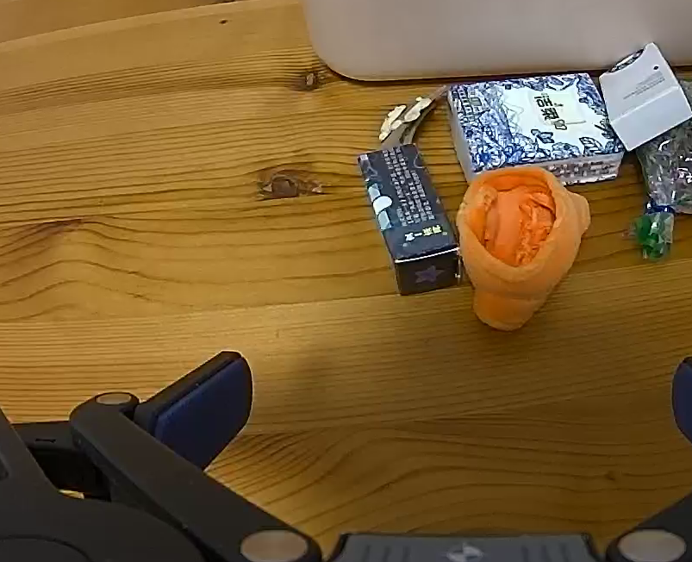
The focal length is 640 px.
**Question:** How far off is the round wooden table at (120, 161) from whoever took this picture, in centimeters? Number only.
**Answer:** 27.7

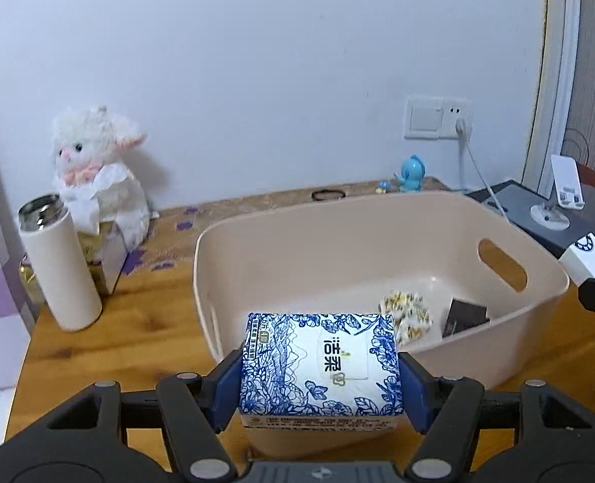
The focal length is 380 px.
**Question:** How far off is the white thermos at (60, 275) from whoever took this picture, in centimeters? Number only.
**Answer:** 34.8

